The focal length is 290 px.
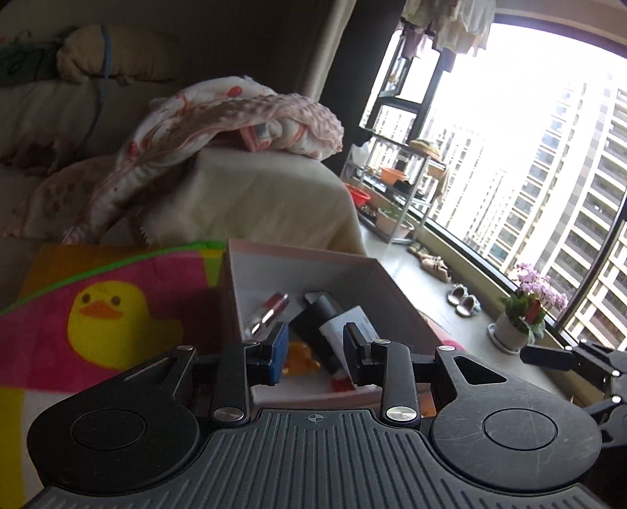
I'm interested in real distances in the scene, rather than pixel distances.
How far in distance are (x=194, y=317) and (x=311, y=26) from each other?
76.0cm

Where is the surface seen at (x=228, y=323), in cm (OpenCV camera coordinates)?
(-7.3, 5.5, 24.0)

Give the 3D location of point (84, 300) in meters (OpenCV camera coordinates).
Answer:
(-0.233, 0.042, 0.229)

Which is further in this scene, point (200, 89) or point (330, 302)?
point (200, 89)

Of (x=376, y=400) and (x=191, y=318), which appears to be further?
(x=191, y=318)

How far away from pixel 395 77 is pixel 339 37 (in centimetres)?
222.1

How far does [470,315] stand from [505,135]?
58.83 inches

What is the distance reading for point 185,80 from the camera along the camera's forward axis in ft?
2.47

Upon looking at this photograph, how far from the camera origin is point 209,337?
265 mm

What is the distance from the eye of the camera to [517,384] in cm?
6.3

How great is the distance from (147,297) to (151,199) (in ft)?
0.54

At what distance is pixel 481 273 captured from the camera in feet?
6.13

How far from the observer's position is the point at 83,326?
0.671ft

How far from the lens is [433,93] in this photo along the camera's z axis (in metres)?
2.25

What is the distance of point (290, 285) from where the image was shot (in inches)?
13.86

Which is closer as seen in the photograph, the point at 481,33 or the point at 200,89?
the point at 200,89

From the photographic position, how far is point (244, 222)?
41.7 cm
